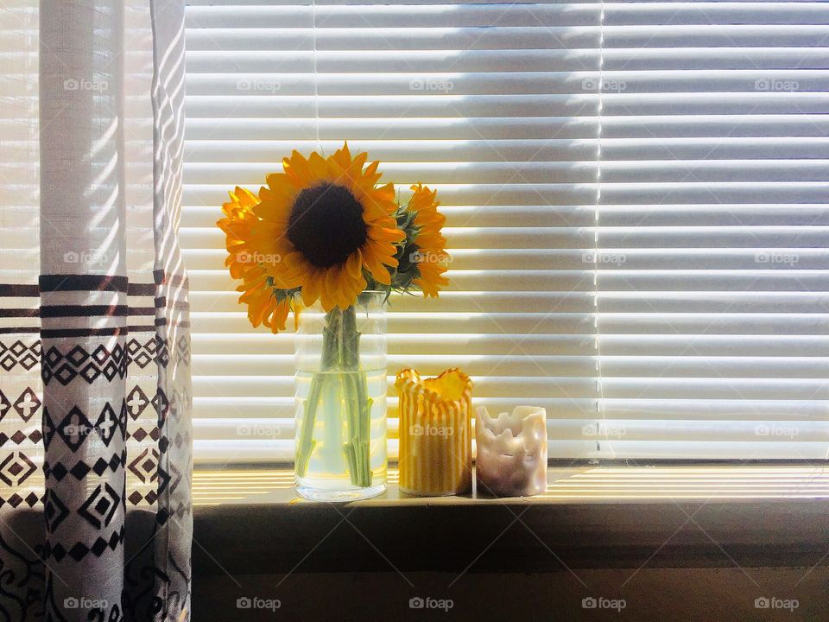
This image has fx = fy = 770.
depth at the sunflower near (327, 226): 0.718 metres
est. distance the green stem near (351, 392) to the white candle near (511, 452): 0.170 metres
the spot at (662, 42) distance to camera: 0.868 metres
